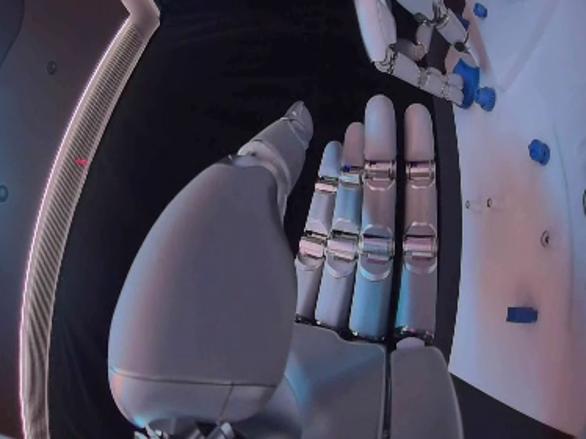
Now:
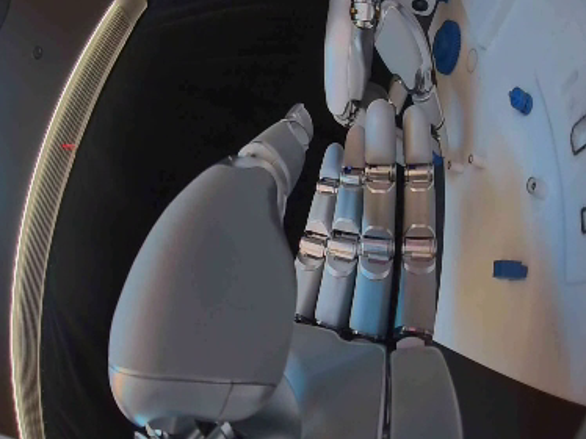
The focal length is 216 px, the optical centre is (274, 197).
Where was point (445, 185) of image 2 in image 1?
[463, 223]
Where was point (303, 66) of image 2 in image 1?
[316, 89]
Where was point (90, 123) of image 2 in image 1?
[102, 139]
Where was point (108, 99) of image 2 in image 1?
[121, 116]
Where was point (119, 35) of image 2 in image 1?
[132, 52]
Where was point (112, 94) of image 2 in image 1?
[124, 112]
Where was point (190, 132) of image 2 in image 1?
[203, 154]
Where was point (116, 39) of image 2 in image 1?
[129, 57]
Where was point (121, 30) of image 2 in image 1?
[134, 47]
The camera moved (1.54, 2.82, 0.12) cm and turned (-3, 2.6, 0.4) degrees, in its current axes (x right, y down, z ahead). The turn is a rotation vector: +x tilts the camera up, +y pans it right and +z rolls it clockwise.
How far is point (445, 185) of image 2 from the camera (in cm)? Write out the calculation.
In image 1: (463, 223)
Lens distortion: too large to triangulate
Depth ≈ 22.7 cm
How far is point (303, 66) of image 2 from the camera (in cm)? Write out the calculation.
In image 1: (316, 89)
Lens distortion: too large to triangulate
Depth ≈ 79.9 cm
